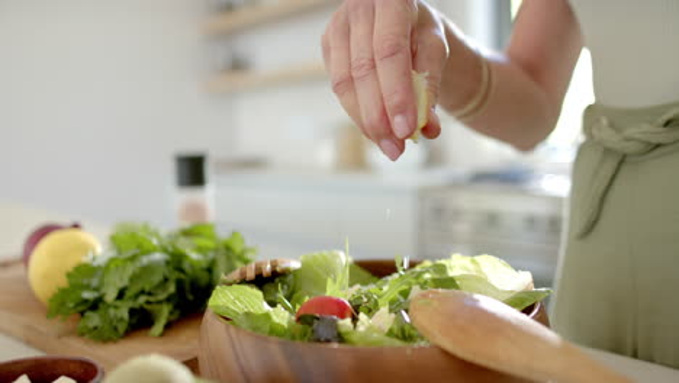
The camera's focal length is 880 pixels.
Query: How far do you reckon the pepper grinder @ (193, 190) is from the fresh parsley @ (148, 279)?
Result: 0.475 metres.
Query: Report the depth value at the pepper grinder.
Result: 1.268 metres.
Query: Which has the larger depth value, the spot at pixel (569, 283) or the salad greens in bowl @ (361, 298)?
Result: The spot at pixel (569, 283).
Query: Let me know the depth of the lemon @ (58, 260).
Result: 0.851 metres.
Query: What distance is the fresh parsley from the camera at?
Result: 0.801 metres.
